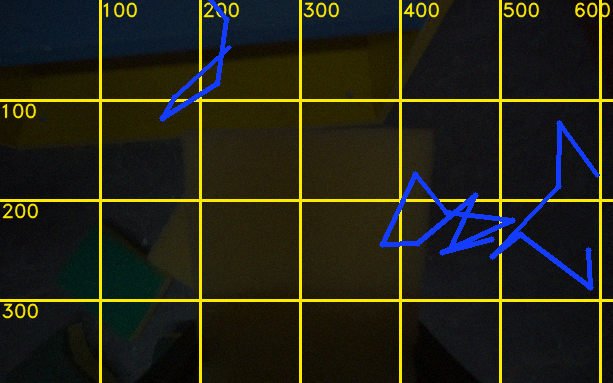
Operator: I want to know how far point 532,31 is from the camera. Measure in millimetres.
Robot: About 304 millimeters.
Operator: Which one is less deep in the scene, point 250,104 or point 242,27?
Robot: Point 242,27.
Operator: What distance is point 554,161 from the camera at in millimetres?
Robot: About 261 millimeters.
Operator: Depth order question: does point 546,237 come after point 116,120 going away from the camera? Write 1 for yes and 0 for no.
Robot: 0
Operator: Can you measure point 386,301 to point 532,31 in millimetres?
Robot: About 455 millimeters.
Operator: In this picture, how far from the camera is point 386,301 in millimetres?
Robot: About 61 millimeters.
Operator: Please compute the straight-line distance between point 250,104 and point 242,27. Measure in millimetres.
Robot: About 140 millimeters.
